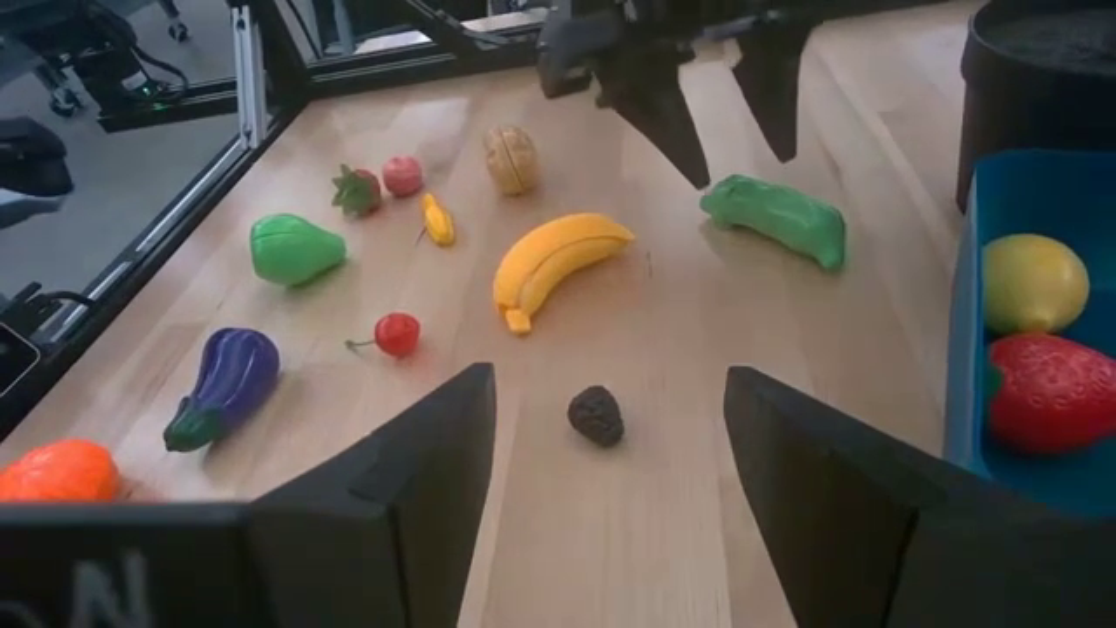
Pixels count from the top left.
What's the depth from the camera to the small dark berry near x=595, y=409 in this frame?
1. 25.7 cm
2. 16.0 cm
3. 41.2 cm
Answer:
1. 25.7 cm
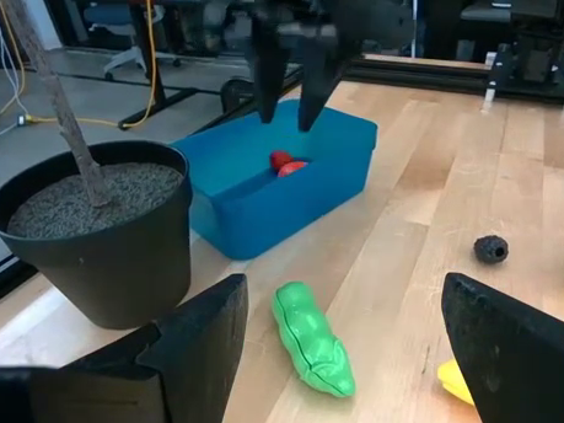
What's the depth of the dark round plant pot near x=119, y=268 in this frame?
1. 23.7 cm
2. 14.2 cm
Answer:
1. 23.7 cm
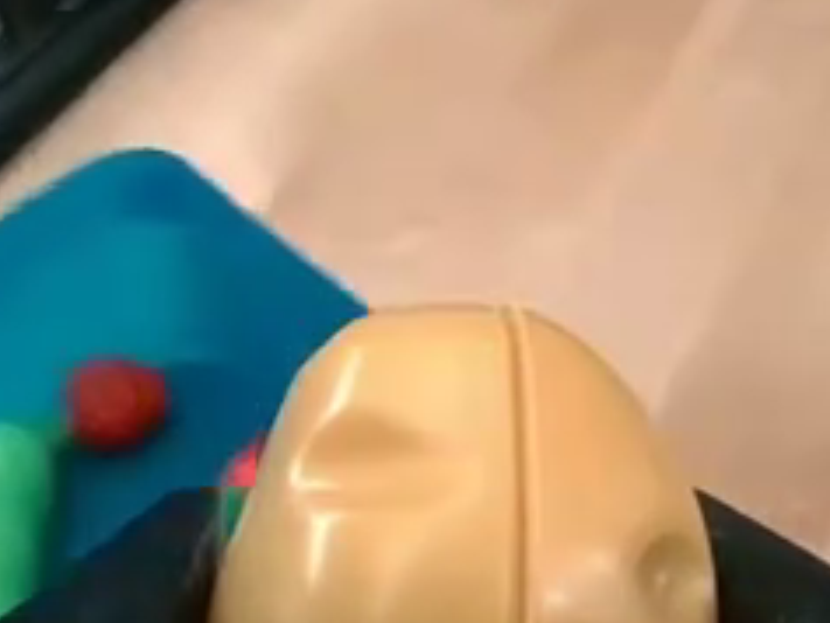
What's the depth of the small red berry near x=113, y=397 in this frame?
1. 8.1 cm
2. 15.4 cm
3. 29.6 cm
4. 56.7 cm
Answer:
3. 29.6 cm
